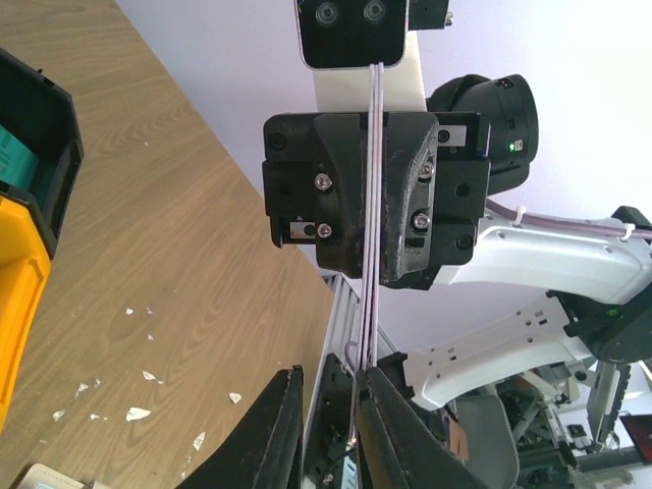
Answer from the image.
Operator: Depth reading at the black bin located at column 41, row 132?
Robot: 32.6 centimeters
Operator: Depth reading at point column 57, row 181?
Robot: 31.5 centimeters
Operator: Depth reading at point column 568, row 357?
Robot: 40.2 centimeters
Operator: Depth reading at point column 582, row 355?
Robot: 39.3 centimeters
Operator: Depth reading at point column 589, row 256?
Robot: 31.4 centimeters
